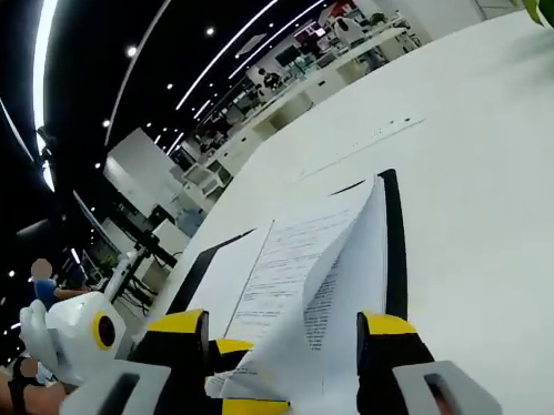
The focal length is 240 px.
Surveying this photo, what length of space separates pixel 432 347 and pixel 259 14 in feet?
17.954

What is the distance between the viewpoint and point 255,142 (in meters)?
2.617

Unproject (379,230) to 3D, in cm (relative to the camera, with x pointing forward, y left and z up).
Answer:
(20.4, -9.5, -2.1)

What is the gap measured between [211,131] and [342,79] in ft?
12.503

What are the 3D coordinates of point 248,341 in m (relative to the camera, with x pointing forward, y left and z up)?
(0.213, 0.030, -0.138)

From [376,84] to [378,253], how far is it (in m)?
0.607

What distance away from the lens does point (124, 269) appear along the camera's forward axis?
1.659 ft

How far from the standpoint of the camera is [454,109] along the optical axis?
0.247 meters

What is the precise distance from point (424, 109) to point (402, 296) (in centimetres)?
31.8

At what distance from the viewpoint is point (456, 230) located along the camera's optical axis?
149 millimetres

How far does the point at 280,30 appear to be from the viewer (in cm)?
505.7

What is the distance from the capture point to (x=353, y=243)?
21.8 cm

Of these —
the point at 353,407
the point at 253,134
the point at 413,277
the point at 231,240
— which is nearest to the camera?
the point at 353,407

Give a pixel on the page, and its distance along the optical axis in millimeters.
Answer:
[346,265], 202 millimeters

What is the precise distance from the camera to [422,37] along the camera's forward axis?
65.71 inches

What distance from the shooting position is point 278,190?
0.499 metres

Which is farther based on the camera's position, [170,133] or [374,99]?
[170,133]

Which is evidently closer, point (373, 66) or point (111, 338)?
point (111, 338)
